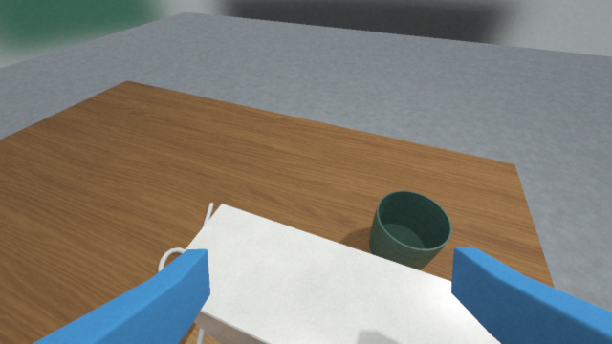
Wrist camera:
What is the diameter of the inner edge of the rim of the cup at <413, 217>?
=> 8 cm.
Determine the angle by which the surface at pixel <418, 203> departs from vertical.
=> 1 deg.
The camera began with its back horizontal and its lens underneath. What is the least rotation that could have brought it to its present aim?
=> 45 deg.
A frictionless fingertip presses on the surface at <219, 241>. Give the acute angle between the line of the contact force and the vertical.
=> 0 deg.
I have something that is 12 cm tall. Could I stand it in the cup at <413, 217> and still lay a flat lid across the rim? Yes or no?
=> No.
